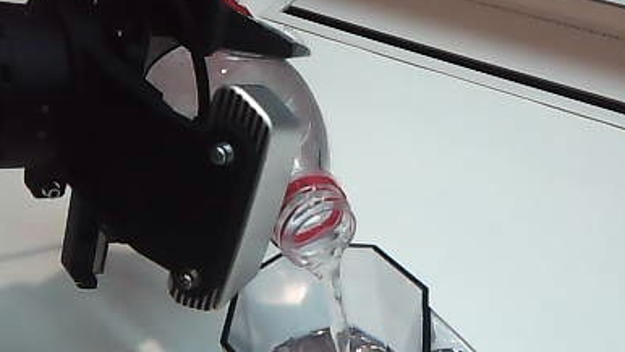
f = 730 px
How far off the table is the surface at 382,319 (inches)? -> 2.7 inches.
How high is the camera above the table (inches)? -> 12.5 inches.
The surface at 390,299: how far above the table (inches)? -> 3.3 inches.
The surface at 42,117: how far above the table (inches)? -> 6.7 inches.
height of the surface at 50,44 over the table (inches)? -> 7.5 inches.
